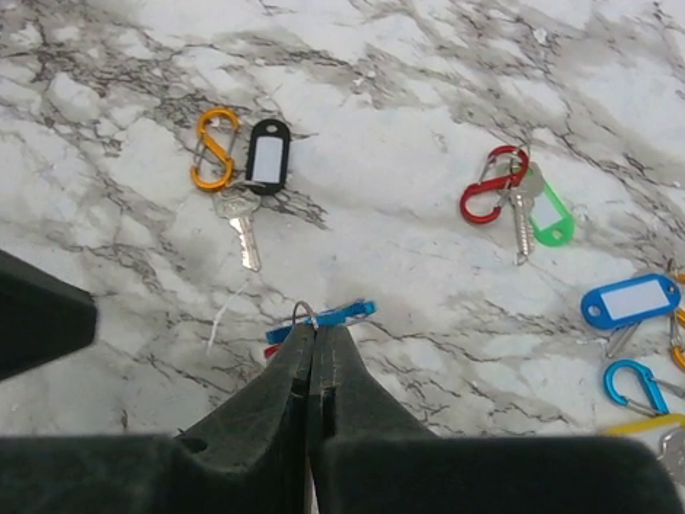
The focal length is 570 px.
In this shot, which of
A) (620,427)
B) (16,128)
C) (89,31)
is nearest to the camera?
(620,427)

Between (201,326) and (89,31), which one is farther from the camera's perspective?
(89,31)

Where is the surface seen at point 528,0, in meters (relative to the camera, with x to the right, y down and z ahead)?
(0.119, -0.163, 0.364)

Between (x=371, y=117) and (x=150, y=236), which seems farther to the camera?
(x=371, y=117)

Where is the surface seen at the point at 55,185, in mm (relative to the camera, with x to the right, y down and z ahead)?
(-155, -38, 308)

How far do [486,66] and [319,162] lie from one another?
12.0 centimetres

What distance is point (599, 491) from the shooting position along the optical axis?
0.032 metres

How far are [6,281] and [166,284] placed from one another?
7.18 inches

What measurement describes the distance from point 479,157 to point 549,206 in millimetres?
46

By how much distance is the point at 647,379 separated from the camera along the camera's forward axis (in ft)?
0.886

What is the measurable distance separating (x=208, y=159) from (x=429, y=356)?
15.9 cm

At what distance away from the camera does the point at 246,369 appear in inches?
10.80

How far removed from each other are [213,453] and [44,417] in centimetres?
23.6

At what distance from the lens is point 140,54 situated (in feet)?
1.118

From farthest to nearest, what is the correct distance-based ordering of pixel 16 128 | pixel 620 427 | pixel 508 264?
pixel 16 128 > pixel 508 264 > pixel 620 427

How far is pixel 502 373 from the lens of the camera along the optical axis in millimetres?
276

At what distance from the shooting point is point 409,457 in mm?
33

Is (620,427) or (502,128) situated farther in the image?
(502,128)

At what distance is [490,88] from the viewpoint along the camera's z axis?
33.8 cm

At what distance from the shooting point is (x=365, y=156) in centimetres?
31.8

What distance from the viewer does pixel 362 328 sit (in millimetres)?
283

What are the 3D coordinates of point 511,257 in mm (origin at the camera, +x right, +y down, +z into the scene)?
(88, 0, 298)
